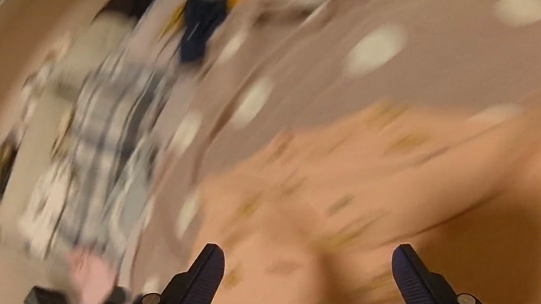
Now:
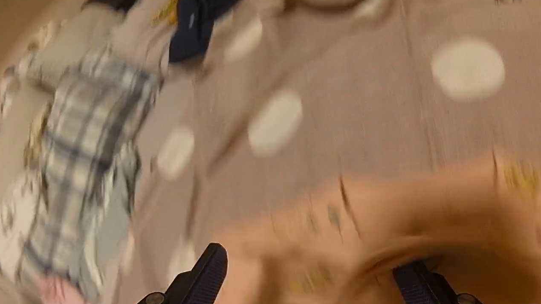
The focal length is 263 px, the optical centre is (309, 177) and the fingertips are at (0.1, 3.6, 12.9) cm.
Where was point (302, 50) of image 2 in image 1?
[269, 52]
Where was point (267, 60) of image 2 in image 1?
[246, 61]
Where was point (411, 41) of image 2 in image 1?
[337, 40]
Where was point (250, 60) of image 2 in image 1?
[234, 62]
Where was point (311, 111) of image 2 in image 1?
[272, 96]
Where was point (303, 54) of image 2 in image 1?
[269, 55]
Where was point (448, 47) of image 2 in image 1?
[362, 41]
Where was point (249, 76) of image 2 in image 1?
[233, 75]
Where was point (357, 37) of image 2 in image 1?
[305, 39]
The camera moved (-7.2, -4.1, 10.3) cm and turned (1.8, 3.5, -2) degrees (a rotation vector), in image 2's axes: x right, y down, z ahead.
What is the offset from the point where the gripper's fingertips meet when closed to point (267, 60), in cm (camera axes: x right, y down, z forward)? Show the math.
In image 1: (246, 61)
Lens distortion: too large to triangulate
Depth by eye ≈ 29.9 cm
Right of the camera ≈ -5.2 cm
Down from the camera ≈ -14.4 cm
Offset = (right, down, depth) − fingertips = (-5.2, -14.4, 29.9) − (0.1, 3.6, 12.9) = (-5.3, -18.0, 17.0) cm
Between the fingers? no
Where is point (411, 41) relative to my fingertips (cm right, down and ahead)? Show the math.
In image 1: (337, 40)
Lens distortion: too large to triangulate
Depth by eye ≈ 21.8 cm
Right of the camera ≈ 9.9 cm
Down from the camera ≈ -13.2 cm
Offset = (right, down, depth) − fingertips = (9.9, -13.2, 21.8) − (0.1, 3.6, 12.9) = (9.8, -16.8, 8.9) cm
Between the fingers? no
